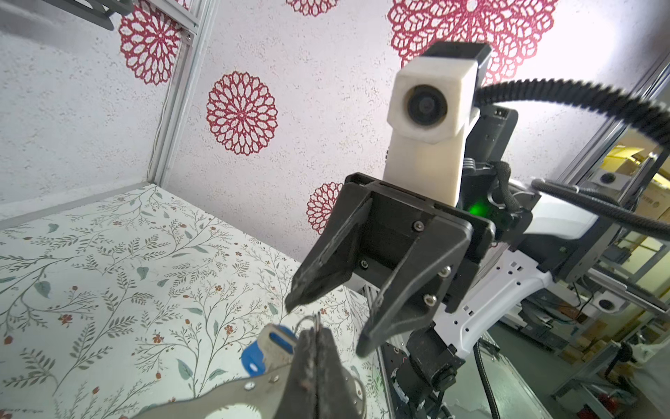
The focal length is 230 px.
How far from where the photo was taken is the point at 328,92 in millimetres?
631

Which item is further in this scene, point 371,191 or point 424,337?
point 424,337

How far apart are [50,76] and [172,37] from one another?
278mm

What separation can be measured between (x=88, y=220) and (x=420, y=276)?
60.9 centimetres

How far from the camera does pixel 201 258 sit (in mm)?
526

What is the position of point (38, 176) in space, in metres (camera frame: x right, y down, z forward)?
(-0.513, -0.054, 0.433)

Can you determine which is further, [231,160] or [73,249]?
[231,160]

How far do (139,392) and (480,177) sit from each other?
1.466ft

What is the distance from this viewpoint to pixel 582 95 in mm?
106

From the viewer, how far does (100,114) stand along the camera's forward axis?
0.493 metres

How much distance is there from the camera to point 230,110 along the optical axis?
0.669m

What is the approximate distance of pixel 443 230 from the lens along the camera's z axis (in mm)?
132

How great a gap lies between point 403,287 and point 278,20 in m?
0.693

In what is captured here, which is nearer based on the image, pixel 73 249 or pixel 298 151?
pixel 73 249

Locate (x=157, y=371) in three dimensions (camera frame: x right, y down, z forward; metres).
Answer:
(-0.209, 0.205, 0.313)

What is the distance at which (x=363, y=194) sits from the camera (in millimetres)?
160

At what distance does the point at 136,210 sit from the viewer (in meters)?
0.553

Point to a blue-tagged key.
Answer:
[270,348]

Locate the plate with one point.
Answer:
[232, 398]
